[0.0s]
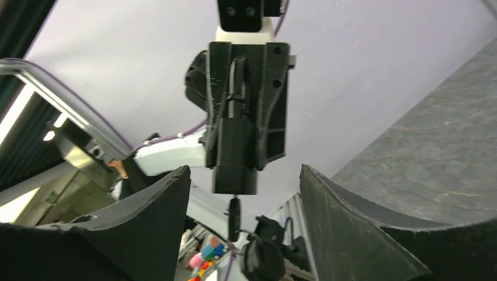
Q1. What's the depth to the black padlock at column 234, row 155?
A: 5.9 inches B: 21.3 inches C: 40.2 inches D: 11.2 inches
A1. A: 5.9 inches

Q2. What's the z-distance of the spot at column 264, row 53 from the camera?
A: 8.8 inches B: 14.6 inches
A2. A: 8.8 inches

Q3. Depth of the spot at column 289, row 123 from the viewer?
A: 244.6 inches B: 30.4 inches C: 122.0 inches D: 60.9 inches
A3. B: 30.4 inches

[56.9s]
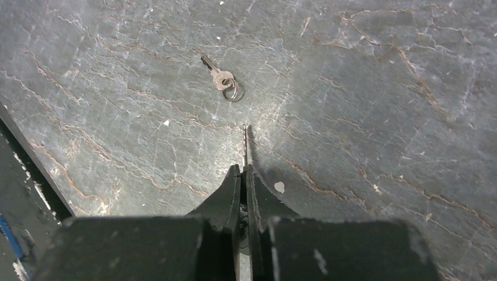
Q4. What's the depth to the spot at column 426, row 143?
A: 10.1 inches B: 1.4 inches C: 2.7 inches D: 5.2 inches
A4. D: 5.2 inches

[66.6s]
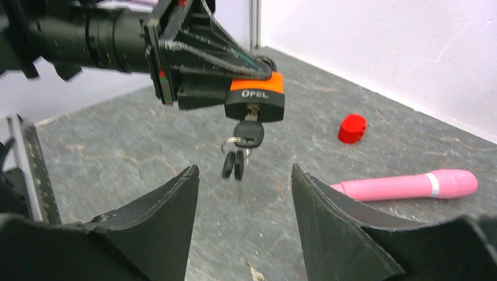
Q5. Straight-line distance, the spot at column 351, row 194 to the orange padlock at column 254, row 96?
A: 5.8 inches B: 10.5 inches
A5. B: 10.5 inches

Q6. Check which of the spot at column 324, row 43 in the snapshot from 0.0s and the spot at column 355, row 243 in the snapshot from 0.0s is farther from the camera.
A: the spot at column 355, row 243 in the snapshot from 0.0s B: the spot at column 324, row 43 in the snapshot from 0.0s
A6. B: the spot at column 324, row 43 in the snapshot from 0.0s

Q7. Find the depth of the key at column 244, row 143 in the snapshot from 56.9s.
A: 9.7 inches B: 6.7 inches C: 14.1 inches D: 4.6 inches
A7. B: 6.7 inches

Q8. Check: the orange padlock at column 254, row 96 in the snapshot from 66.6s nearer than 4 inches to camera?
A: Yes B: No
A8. B: No

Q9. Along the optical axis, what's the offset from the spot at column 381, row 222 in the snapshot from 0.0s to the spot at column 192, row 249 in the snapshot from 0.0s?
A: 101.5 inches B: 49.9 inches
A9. B: 49.9 inches

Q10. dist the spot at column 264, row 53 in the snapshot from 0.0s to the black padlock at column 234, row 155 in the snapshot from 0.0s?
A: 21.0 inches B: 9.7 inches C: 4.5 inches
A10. C: 4.5 inches

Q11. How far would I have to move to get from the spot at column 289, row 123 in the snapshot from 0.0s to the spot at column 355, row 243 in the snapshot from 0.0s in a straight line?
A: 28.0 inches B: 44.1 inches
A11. A: 28.0 inches

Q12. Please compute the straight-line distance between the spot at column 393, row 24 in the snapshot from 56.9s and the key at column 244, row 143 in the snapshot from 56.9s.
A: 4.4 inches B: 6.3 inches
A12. A: 4.4 inches

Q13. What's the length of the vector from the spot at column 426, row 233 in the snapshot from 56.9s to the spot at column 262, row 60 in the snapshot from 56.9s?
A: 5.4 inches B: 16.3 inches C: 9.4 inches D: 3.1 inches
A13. A: 5.4 inches

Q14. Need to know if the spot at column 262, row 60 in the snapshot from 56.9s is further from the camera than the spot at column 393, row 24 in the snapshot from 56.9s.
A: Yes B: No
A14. A: Yes

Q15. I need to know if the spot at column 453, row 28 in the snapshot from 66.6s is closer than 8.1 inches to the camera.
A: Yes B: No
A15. B: No

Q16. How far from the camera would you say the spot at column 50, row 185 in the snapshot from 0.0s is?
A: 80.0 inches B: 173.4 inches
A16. B: 173.4 inches

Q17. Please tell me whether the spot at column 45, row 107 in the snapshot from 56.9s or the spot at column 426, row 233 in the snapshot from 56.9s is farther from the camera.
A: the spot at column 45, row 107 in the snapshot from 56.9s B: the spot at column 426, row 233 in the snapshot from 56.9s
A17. A: the spot at column 45, row 107 in the snapshot from 56.9s

